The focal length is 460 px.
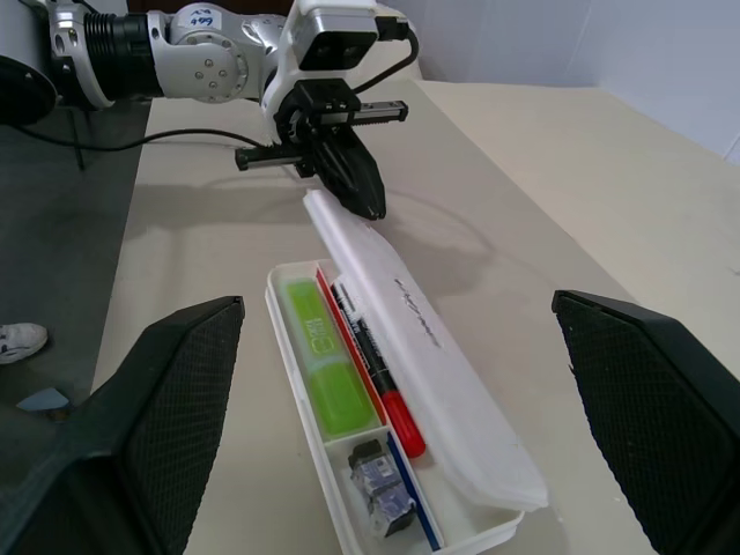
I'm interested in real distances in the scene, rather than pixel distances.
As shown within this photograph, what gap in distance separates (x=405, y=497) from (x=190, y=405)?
165 millimetres

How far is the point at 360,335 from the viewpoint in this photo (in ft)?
0.888

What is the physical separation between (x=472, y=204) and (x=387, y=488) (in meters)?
0.311

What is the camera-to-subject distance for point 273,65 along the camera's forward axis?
1.044ft

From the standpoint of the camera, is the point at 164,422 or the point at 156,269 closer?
the point at 164,422

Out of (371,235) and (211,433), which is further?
(371,235)

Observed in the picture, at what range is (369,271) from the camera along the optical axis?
266mm

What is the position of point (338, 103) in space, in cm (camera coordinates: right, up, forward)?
(-1.7, 11.1, 29.5)

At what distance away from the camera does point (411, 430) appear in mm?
233

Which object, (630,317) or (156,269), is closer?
(630,317)

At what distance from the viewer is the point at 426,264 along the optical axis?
0.370 meters

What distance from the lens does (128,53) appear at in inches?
12.07

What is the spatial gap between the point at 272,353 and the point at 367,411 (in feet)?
0.252

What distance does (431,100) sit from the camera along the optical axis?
2.187 ft

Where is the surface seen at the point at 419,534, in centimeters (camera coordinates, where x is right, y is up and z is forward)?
(2.6, -12.1, 21.1)

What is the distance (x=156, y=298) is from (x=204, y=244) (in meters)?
0.063

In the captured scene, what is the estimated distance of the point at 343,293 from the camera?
0.291 m
